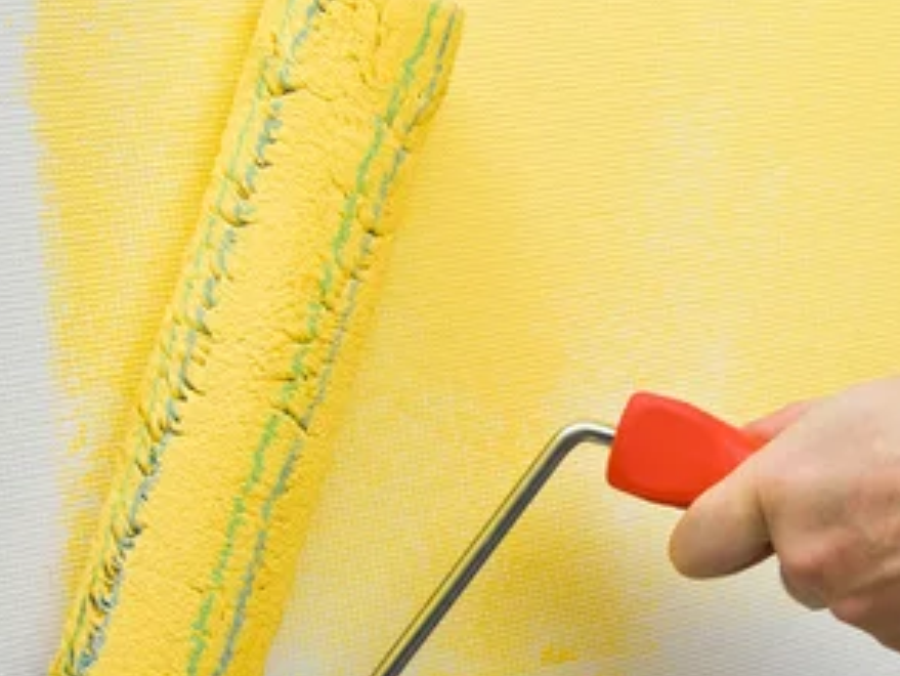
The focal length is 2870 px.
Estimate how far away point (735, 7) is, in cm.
100.0
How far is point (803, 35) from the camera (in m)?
1.01
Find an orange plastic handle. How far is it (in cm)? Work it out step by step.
Position in the image: (674, 450)
Endpoints: (612, 450), (763, 444)
Size in the image = sqrt((763 - 612)^2 + (450 - 444)^2) = 151 px
Actual size ≈ 4.7 cm
Depth = focal length * actual size / size in the image = 2870 * 4.7 / 151 = 89.3 cm
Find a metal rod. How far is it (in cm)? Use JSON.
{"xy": [425, 613], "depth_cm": 91.7}
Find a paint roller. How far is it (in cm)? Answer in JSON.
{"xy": [296, 379], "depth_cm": 89.5}
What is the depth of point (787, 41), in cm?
100.8
